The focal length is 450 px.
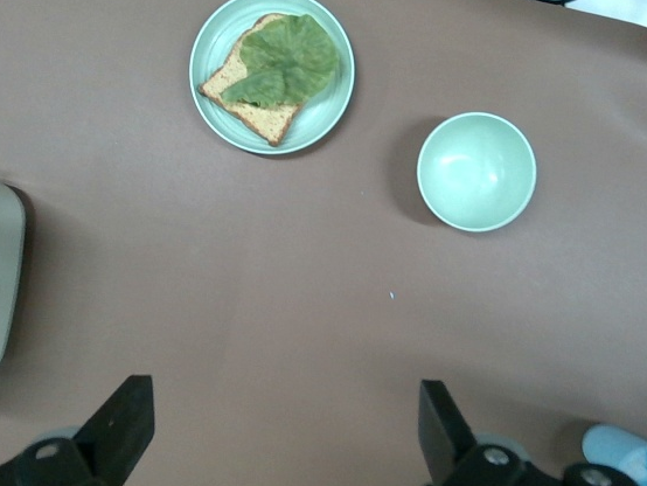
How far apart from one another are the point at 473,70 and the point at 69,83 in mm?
509

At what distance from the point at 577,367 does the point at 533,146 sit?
0.283m

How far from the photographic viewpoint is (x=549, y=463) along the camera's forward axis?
58.0cm

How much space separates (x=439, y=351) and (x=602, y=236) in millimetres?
249

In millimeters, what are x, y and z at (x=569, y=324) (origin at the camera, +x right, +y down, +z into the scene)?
(309, 102, 573)

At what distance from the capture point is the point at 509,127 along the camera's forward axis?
20.47 inches

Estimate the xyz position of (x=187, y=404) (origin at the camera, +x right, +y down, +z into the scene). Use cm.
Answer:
(-17.4, 20.7, 57.7)

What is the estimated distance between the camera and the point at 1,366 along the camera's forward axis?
1.884 ft

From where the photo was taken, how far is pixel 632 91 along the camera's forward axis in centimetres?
56.2

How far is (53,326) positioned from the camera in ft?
1.879

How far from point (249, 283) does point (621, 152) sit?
494 millimetres

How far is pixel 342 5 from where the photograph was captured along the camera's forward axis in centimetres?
55.7

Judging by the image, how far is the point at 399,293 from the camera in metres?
0.572

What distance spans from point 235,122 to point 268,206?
11.2 centimetres

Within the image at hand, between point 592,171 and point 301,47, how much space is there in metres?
0.391

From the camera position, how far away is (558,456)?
1.902 ft

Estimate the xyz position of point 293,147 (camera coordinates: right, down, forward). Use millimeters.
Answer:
(-36, -115, 545)

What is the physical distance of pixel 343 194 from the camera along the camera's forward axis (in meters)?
0.567
